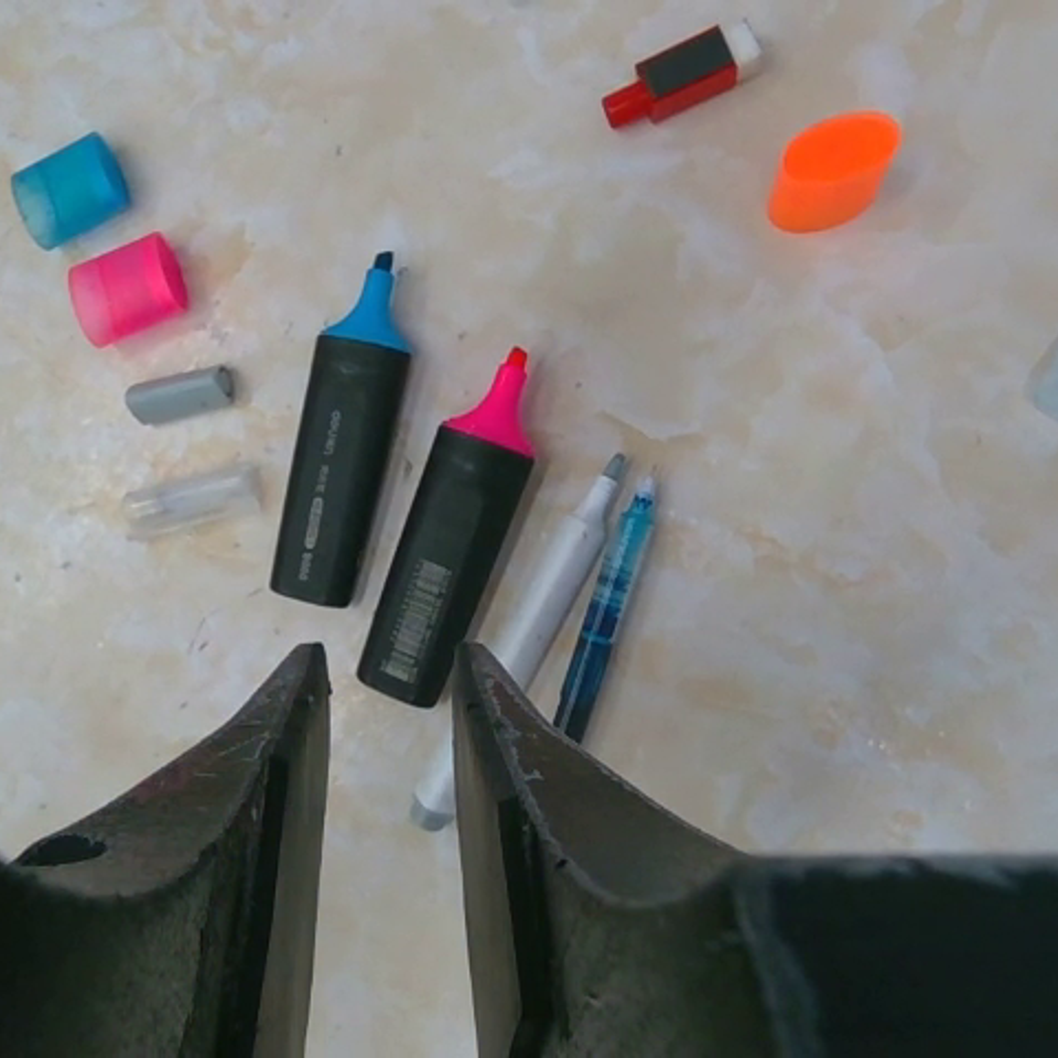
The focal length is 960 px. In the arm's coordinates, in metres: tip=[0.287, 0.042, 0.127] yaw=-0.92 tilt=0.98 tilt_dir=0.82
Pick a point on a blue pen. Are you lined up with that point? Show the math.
Blue pen: at (589, 666)
Spot straight below the gripper: (504, 649)
Error right in the picture ≈ 0.023 m
Error up in the picture ≈ -0.004 m
Picture right, in the arm's axes = (cos(yaw), sin(yaw)) = (cos(-0.92), sin(-0.92)) = (0.606, -0.796)
Picture up, in the arm's axes = (-sin(yaw), cos(yaw)) = (0.796, 0.606)
Move = error right × picture right + error up × picture up = 0.023 × (0.606, -0.796) + (-0.004) × (0.796, 0.606) = (0.011, -0.021) m
Goal = tip + move = (0.287, 0.042) + (0.011, -0.021) = (0.298, 0.021) m
Length of the move = √(0.011² + (-0.021)²) = 0.024 m
Lined up (within 0.02 m)? 0.024 ≥ 0.02, so no
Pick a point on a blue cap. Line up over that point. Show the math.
Blue cap: at (69, 188)
Spot straight below the gripper: (504, 649)
Error right in the picture ≈ -0.131 m
Error up in the picture ≈ 0.139 m
Picture right, in the arm's axes = (cos(yaw), sin(yaw)) = (cos(-0.92), sin(-0.92)) = (0.606, -0.796)
Picture up, in the arm's axes = (-sin(yaw), cos(yaw)) = (0.796, 0.606)
Move = error right × picture right + error up × picture up = -0.131 × (0.606, -0.796) + 0.139 × (0.796, 0.606) = (0.031, 0.189) m
Goal = tip + move = (0.287, 0.042) + (0.031, 0.189) = (0.318, 0.231) m
Length of the move = √(0.031² + 0.189²) = 0.192 m
Lined up before moving (within 0.02 m)? 0.192 ≥ 0.02, so no
